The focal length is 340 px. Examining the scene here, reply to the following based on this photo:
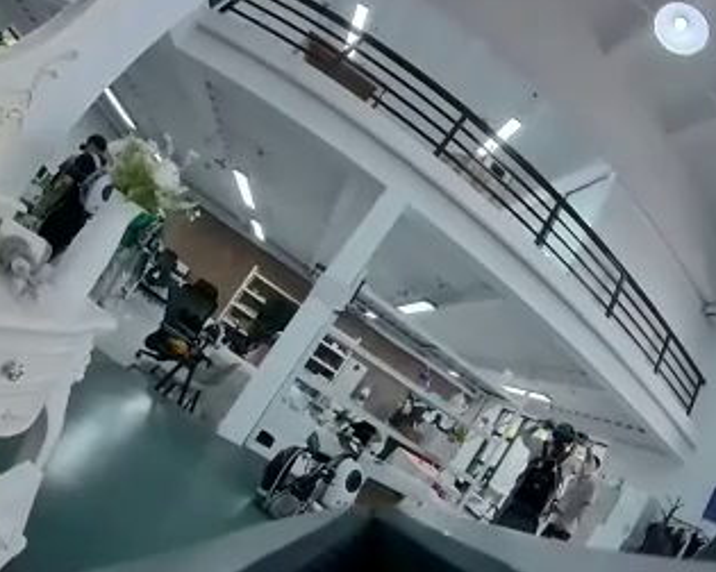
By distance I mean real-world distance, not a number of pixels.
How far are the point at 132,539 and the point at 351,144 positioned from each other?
113.07 inches

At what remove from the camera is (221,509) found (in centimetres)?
149.7

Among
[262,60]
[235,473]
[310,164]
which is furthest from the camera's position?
[310,164]

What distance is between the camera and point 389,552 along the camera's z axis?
0.08 m

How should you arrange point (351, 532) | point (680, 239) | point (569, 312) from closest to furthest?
point (351, 532) → point (569, 312) → point (680, 239)

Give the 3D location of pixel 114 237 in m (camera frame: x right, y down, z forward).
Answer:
(-0.513, -0.114, 0.647)

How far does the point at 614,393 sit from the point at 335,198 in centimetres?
390.3

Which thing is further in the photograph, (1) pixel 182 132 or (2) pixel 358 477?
(1) pixel 182 132

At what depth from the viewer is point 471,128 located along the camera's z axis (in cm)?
325.5

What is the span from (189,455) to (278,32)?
3.60m

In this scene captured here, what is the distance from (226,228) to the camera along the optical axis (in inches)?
240.88

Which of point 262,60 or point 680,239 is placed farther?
point 680,239

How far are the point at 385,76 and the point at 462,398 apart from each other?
3.25 meters

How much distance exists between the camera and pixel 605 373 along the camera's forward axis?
121.45 inches

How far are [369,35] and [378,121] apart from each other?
1.17 metres

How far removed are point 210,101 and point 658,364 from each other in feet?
20.09

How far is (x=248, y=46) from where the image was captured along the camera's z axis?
2602 mm

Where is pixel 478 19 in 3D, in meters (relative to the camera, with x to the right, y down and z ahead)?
(1.356, -3.165, 3.399)

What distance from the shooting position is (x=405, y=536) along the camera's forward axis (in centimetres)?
7.9

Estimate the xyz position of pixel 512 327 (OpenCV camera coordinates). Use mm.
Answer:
(1761, 456, 3654)

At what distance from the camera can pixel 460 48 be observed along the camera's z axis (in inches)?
146.78

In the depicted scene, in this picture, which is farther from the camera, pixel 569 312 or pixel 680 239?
pixel 680 239

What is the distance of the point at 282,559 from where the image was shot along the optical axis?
0.07 metres
